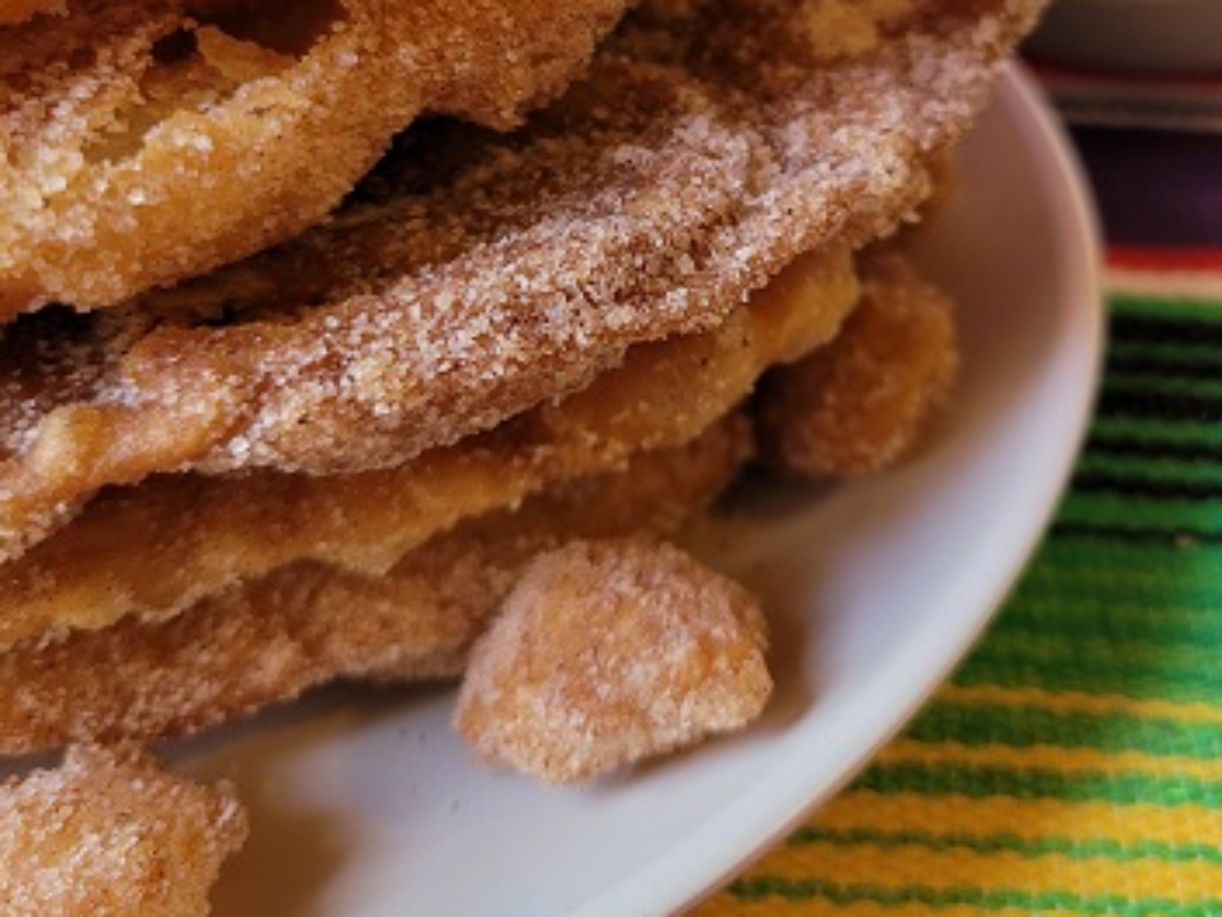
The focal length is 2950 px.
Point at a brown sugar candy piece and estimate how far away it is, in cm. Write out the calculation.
Position in the image: (612, 661)
Opposite edges: (459, 706), (762, 620)
Span in the image = √((762 - 459)² + (706 - 620)²) = 315 px
True span ≈ 2.9 cm
Depth = focal length · true span / span in the image = 2950 · 2.9 / 315 = 27.2 cm
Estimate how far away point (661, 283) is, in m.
0.265
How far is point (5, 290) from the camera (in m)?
0.253
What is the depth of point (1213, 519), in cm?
32.2
